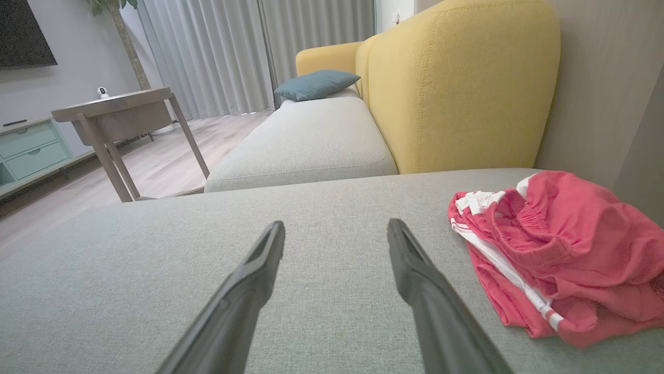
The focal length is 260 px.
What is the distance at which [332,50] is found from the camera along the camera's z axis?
2.62 metres

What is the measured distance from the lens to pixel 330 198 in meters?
0.44

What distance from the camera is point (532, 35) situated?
0.47 metres

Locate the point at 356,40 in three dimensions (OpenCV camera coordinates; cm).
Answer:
(30.9, -217.9, 330.8)

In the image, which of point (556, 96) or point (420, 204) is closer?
point (420, 204)

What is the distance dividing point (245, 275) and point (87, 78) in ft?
12.05

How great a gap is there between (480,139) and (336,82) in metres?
1.35

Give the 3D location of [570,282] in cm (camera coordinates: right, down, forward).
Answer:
(17.8, 5.6, 18.4)

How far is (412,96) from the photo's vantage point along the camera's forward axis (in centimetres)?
57.5

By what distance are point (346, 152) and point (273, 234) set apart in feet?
2.13

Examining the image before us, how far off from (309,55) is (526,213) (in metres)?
2.91

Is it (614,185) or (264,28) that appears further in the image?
(264,28)

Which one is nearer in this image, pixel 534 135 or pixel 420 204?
pixel 420 204

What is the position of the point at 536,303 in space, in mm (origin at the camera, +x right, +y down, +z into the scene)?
(167, 78, 203)

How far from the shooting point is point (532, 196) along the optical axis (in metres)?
0.25

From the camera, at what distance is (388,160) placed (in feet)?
2.34

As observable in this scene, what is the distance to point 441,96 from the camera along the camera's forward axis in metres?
0.53

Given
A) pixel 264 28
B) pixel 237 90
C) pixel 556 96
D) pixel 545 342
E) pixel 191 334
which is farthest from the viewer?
pixel 237 90

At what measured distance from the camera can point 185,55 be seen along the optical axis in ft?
11.21

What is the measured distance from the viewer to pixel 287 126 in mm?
1001

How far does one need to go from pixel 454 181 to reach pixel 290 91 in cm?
156.0

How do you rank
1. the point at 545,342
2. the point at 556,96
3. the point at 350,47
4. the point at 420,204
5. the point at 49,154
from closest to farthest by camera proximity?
the point at 545,342 < the point at 420,204 < the point at 556,96 < the point at 49,154 < the point at 350,47

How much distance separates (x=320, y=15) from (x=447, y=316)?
3.96m
